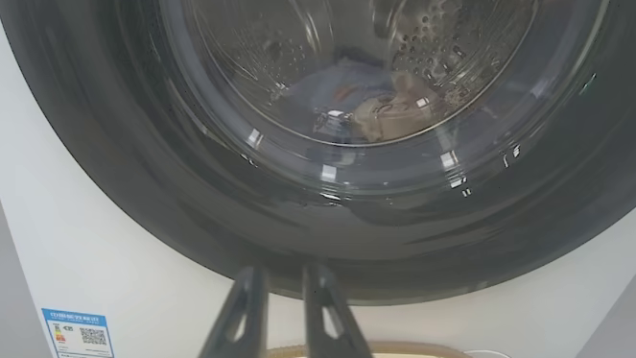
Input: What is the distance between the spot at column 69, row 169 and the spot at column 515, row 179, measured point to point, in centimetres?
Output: 34.9 cm.
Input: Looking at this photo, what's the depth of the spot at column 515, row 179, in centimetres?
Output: 35.7 cm.
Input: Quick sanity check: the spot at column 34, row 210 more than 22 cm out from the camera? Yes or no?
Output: Yes.
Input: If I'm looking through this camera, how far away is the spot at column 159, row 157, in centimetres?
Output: 34.3 cm.
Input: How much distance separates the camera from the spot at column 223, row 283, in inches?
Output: 17.2 in.
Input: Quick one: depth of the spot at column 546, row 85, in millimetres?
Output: 348 mm.
